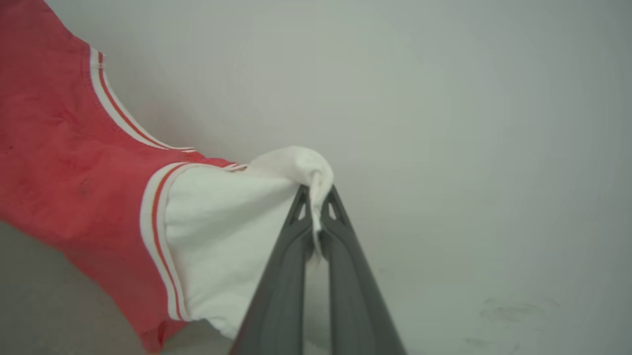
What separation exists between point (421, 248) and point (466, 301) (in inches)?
4.57

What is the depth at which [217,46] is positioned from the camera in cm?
29.0

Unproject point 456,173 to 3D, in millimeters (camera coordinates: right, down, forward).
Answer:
(173, -3, 293)

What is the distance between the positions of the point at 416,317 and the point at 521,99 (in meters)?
0.34

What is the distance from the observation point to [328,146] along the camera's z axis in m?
0.31

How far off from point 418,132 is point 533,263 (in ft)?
0.77

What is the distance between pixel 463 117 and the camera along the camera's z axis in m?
0.27

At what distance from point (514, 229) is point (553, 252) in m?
0.06

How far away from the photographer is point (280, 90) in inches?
11.75

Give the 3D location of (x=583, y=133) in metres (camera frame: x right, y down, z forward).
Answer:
(0.279, -0.044, 0.237)

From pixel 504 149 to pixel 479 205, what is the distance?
7.5cm

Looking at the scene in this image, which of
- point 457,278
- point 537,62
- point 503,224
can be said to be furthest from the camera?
point 457,278

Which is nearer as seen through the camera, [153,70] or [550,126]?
[550,126]

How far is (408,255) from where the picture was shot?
0.34 metres

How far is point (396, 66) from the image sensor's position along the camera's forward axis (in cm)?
26.5

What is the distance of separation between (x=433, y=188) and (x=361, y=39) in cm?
19.6

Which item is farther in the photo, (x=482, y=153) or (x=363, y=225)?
(x=363, y=225)

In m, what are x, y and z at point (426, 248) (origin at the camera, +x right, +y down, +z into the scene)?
(0.155, 0.101, 0.333)

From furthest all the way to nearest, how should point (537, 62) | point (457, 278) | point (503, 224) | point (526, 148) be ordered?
point (457, 278), point (503, 224), point (526, 148), point (537, 62)

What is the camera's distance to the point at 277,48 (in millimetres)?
282

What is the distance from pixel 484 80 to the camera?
25.0cm

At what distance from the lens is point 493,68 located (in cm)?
24.3

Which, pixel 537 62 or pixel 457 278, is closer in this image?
pixel 537 62
